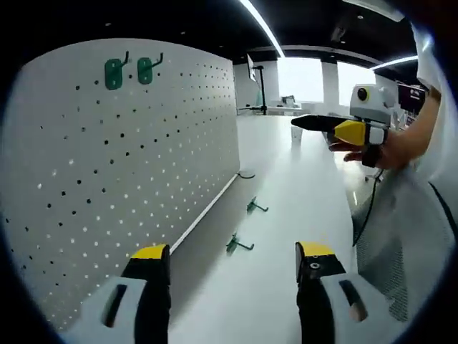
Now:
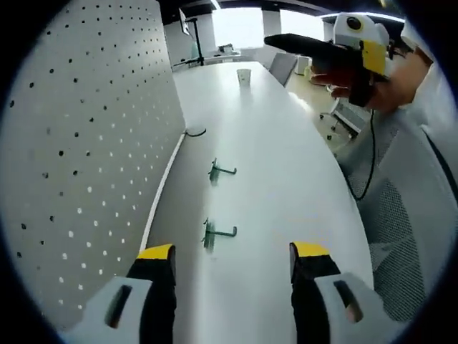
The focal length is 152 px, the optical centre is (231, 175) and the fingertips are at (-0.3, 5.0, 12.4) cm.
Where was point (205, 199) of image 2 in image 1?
[238, 223]
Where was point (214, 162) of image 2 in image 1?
[253, 199]
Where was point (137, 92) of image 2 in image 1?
[202, 127]
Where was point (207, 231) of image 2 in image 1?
[232, 240]
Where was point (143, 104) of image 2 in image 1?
[205, 137]
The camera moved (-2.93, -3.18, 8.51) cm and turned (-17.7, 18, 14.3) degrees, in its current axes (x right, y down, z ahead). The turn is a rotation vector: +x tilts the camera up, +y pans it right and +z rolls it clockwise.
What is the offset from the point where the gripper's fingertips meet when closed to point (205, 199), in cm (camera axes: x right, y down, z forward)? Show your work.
Match in image 1: (238, 223)
Lens distortion: small
With the camera's turn undone = (238, 223) rotated by (17.7, -18, -14.3) degrees = (196, 178)
Disparity in y = 178 - 199 = -21 px
Pixels from centre = 178 - 175 = 3 px
Depth = (focal length * move down - pixels from centre * move ahead) / disparity = (152 * (-3.18) - 3 * 8.51) / (-21) = (-483.36 - 25.53) / (-21) = -508.89 / (-21) = 24.2 cm
Right of the camera ~ -4.2 cm
Down from the camera ~ 4.0 cm
Offset = (right, down, depth) - fingertips = (-4.2, 4.0, 24.2) - (-0.3, 5.0, 12.4) = (-3.9, -1.0, 11.8) cm
Between the fingers? no
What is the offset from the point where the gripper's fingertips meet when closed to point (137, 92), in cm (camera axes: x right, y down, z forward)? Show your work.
Match in image 1: (202, 127)
Lens distortion: too large to triangulate
Estimated depth ~ 17.3 cm
Right of the camera ~ -14.3 cm
Down from the camera ~ -12.7 cm
Offset = (right, down, depth) - fingertips = (-14.3, -12.7, 17.3) - (-0.3, 5.0, 12.4) = (-14.0, -17.7, 4.9) cm
Between the fingers? no
